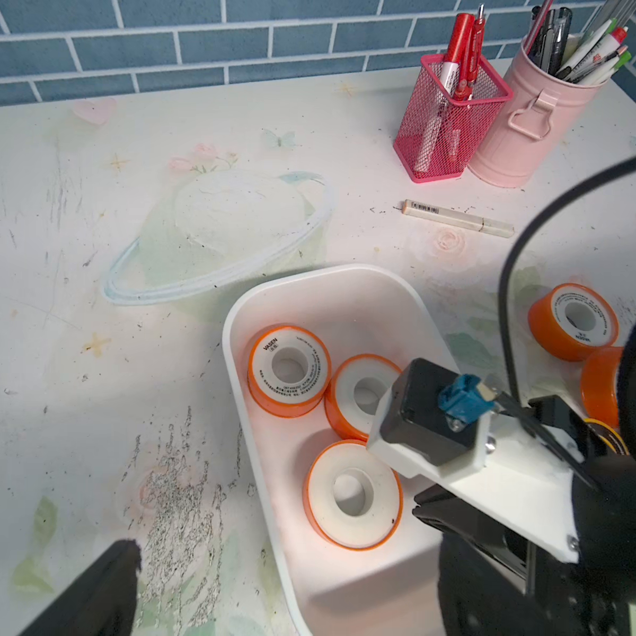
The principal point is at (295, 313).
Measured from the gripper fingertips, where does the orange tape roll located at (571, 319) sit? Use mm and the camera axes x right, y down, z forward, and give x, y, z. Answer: (281, -68, 256)
